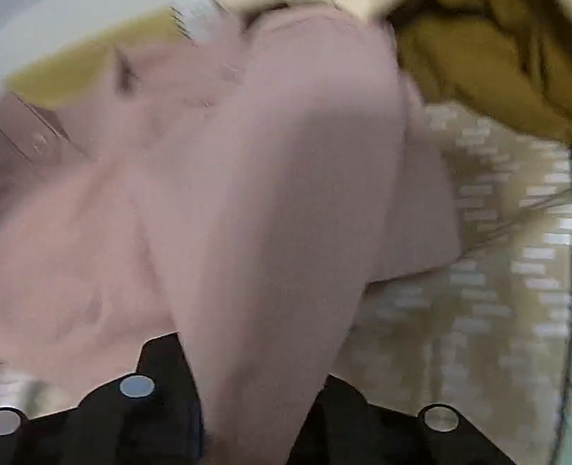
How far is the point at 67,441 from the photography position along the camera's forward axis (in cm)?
6.1

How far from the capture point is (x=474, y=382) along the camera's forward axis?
178mm

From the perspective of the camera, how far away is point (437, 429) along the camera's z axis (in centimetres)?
7.1

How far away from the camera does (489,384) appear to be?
17.4 centimetres

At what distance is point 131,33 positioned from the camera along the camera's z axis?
42.5 centimetres

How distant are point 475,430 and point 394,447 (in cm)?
1.5

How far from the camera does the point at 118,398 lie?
0.242 ft

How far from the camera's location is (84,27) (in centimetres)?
45.8

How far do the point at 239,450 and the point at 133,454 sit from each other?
2.1 centimetres

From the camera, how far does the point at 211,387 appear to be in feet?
0.27

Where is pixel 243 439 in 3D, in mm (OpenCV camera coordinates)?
(-7, 40, 77)

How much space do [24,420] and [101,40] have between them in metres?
0.50

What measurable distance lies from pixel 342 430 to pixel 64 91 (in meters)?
0.63

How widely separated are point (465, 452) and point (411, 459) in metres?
0.01

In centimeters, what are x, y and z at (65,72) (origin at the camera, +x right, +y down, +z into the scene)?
(-30.0, -22.0, 51.3)

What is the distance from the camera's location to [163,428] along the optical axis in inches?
2.84

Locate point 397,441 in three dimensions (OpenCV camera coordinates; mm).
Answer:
(22, 39, 73)
